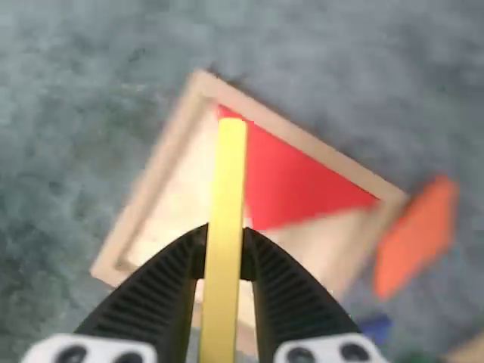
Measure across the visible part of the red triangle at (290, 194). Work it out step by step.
Actual size ~ 4.2 cm
Opposite edges: (270, 228), (312, 158)
Size in the image = sqrt((312 - 270)**2 + (228 - 158)**2) = 82 px
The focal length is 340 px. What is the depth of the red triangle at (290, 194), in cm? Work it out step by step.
Distance = focal length * actual size / size in the image = 340 * 4.2 / 82 = 17.4 cm
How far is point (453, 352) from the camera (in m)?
0.204
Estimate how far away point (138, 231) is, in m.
0.186
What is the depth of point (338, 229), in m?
0.187
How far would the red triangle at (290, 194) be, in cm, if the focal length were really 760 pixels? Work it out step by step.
Distance = focal length * actual size / size in the image = 760 * 4.2 / 82 = 38.9 cm
